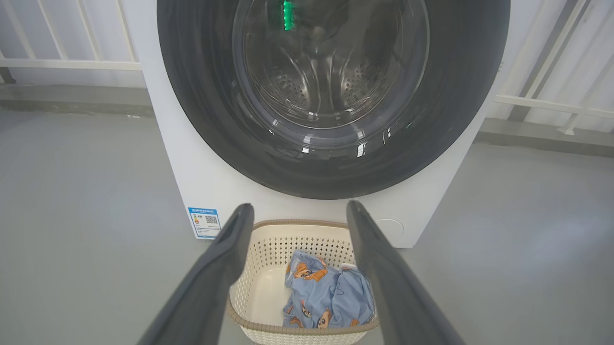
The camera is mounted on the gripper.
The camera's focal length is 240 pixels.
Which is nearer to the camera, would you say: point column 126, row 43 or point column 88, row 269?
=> point column 88, row 269
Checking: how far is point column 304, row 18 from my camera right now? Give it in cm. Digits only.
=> 36.7
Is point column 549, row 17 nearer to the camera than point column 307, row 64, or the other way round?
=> point column 307, row 64
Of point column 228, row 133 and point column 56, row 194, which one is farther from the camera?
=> point column 56, row 194
